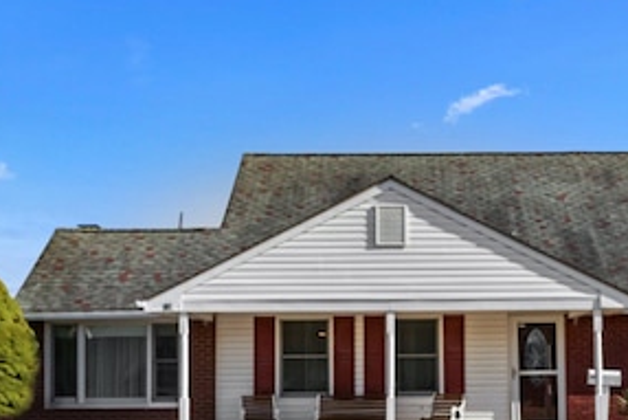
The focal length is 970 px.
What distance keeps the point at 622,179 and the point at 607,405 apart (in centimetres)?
781

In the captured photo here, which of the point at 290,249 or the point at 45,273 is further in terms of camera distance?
the point at 45,273

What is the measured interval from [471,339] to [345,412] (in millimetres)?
2953

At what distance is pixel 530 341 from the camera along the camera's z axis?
19315mm

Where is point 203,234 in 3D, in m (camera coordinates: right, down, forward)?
(-2.59, 0.60, 23.32)

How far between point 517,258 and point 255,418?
5.84m

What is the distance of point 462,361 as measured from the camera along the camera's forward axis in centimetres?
1918

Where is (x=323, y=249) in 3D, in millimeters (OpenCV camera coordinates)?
(191, 730, 17747)

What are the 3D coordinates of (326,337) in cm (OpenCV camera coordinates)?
(25, 256, 1944)

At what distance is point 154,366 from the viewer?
20.4m

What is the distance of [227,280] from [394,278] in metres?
2.99

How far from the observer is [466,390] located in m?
19.1

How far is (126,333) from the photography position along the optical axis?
20495mm

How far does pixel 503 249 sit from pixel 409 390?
3807 mm

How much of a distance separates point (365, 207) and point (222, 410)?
524 centimetres

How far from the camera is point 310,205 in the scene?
2354cm

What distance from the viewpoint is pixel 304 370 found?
1949 cm

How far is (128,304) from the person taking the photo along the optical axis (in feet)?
66.1

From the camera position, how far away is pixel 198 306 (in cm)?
1747
